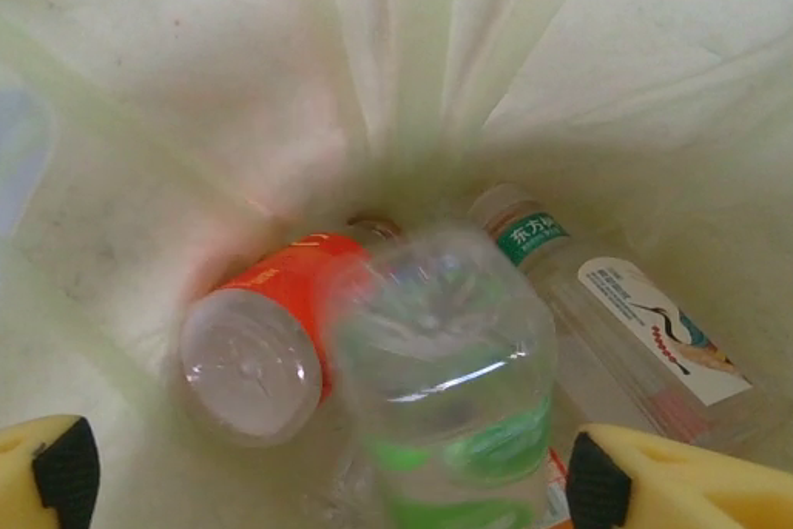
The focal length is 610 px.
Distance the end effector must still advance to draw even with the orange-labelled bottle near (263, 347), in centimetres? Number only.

11.2

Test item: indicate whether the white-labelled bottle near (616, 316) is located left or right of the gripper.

right

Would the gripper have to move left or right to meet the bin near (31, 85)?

left

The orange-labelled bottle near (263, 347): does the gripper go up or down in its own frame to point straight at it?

down

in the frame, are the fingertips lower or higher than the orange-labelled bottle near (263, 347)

Lower

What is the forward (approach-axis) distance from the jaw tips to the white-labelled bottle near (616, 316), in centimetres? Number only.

14.3

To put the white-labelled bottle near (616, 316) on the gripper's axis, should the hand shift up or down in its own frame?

down

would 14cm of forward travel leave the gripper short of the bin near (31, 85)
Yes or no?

No

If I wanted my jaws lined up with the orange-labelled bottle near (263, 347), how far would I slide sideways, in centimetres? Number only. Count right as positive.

-2.5

